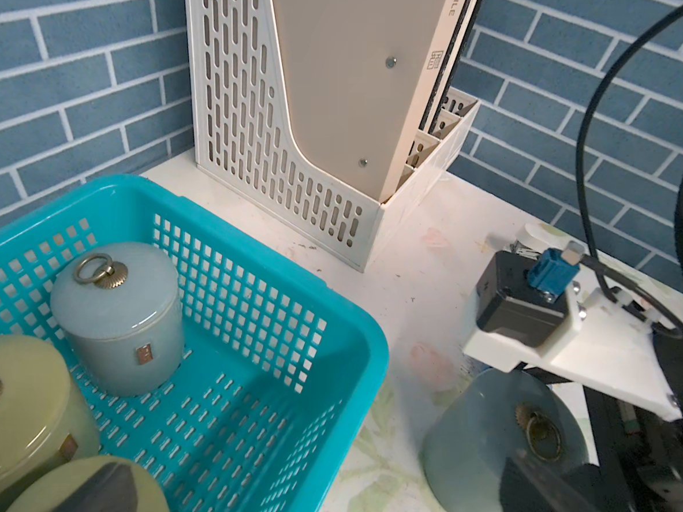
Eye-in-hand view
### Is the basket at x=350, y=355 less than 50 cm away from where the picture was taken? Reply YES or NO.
YES.

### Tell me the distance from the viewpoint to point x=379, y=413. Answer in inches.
13.5 in.

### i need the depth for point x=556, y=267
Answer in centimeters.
18.2 cm.

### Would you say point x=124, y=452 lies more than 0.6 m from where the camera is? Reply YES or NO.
NO.

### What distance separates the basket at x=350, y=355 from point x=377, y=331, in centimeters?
2.7 cm.

